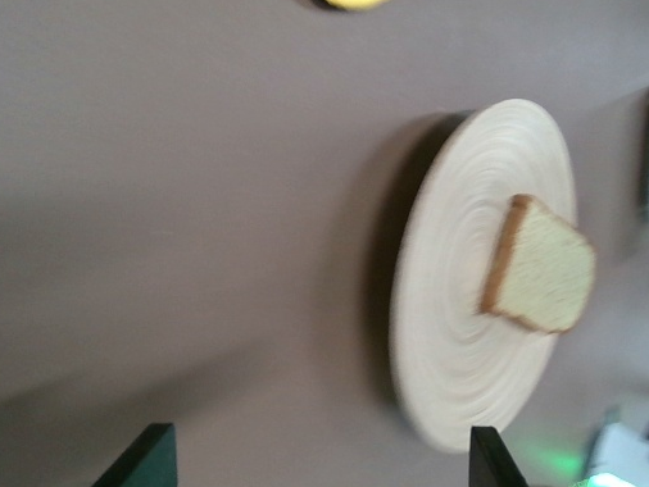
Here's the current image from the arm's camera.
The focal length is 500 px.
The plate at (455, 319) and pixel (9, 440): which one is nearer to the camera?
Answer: Of the plate at (455, 319) and pixel (9, 440), the shallower in depth is pixel (9, 440).
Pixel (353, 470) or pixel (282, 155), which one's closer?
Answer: From the camera's viewpoint, the closer of pixel (282, 155) and pixel (353, 470) is pixel (282, 155).
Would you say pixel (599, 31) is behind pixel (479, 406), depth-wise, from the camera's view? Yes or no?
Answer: yes
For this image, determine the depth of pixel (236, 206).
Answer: From the lens, pixel (236, 206) is about 10.5 inches away.
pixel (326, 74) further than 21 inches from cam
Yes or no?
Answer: no
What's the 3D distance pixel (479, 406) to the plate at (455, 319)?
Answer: The 3D distance between pixel (479, 406) and the plate at (455, 319) comes to 4.3 inches.
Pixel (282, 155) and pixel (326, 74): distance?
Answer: The 3D distance between pixel (282, 155) and pixel (326, 74) comes to 2.3 inches.
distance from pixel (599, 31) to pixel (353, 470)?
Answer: From pixel (599, 31) to pixel (353, 470) it is 23.9 inches.
